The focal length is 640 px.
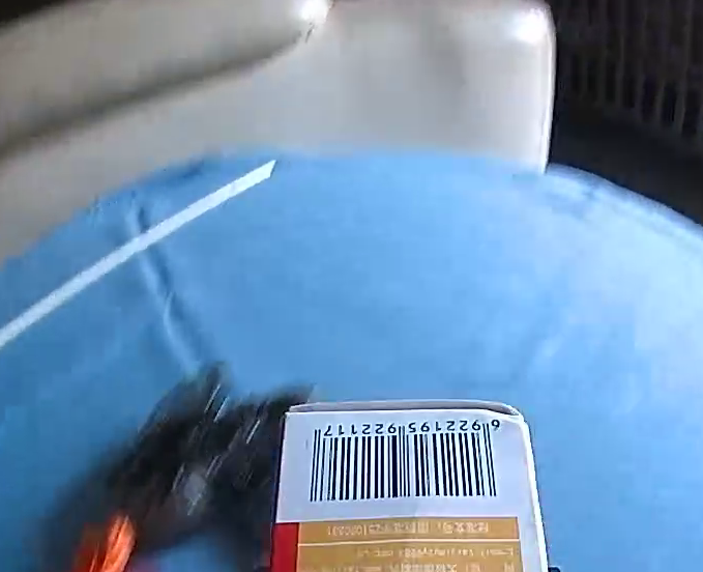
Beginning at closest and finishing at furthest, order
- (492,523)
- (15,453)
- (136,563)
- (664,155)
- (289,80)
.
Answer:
(492,523) → (136,563) → (15,453) → (289,80) → (664,155)

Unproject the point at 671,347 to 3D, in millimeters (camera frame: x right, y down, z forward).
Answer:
(225, 36, 408)

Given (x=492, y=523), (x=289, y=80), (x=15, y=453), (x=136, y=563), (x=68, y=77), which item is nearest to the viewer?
(x=492, y=523)

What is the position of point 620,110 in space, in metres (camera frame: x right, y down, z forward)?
(0.967, -0.691, 2.153)

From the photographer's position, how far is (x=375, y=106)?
2.783ft

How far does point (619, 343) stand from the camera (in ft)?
1.369

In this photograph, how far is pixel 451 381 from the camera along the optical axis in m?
0.403

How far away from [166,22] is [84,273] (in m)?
0.315

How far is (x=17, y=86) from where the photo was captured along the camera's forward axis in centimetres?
64.4

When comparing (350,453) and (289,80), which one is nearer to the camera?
(350,453)

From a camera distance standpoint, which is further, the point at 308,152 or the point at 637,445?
the point at 308,152

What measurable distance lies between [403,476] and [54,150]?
29.23 inches

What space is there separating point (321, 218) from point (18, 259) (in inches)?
14.44

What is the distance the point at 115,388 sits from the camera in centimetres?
44.1

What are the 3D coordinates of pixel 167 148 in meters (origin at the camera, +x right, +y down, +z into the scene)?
(-0.232, -0.181, 0.774)

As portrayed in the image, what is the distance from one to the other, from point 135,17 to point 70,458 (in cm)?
53.3

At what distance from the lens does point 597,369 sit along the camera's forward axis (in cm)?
39.8

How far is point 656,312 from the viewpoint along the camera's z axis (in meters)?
0.444

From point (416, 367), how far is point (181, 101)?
1.687ft

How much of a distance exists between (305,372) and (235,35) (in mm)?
492

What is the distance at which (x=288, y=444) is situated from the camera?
11.4 centimetres

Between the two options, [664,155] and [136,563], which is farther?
[664,155]

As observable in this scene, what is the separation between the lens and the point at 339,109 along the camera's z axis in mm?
834
